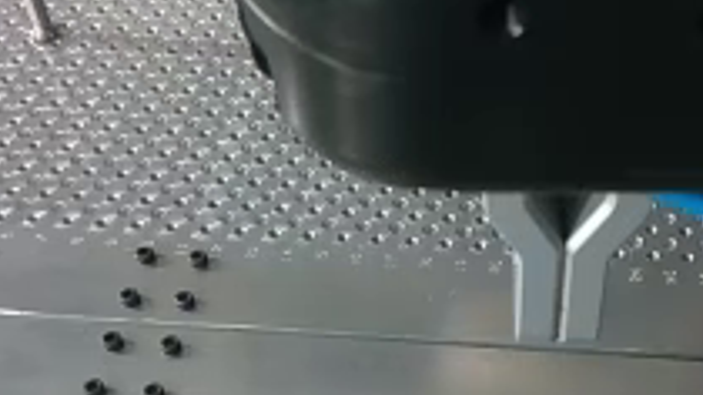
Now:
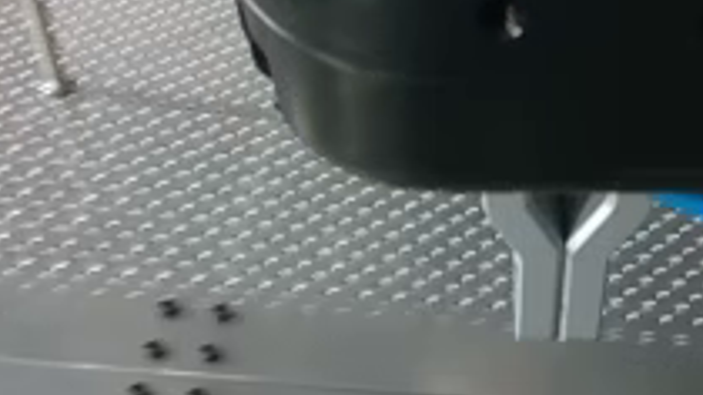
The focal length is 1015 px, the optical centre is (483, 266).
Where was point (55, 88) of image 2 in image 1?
[39, 35]
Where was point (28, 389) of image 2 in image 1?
[6, 340]
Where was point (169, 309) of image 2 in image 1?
[146, 257]
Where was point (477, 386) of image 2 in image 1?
[457, 329]
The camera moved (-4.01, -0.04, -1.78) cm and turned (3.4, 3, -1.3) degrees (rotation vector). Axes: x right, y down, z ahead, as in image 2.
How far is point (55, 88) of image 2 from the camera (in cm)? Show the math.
Match in image 1: (39, 35)
Lens distortion: small
Corrected for the turn = (39, 35) rotated by (-3.4, -3, 1.3) degrees = (-15, 82)
Disparity in x = -15 − 55 = -70 px
Pixels from centre = -15 − 483 = -498 px
Depth = (focal length × move right − pixels from centre × move ahead) / disparity = (1015 × (-4.01) − (-498) × (-1.78)) / (-70) = (-4070.15 − 886.44) / (-70) = -4956.59 / (-70) = 70.8 cm
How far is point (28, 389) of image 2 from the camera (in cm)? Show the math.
Match in image 1: (6, 340)
Lens distortion: small
Corrected for the turn = (6, 340) rotated by (-3.4, -3, 1.3) degrees = (-66, 392)
Disparity in x = -66 − 28 = -94 px
Pixels from centre = -66 − 483 = -549 px
Depth = (focal length × move right − pixels from centre × move ahead) / disparity = (1015 × (-4.01) − (-549) × (-1.78)) / (-94) = (-4070.15 − 977.22) / (-94) = -5047.37 / (-94) = 53.7 cm
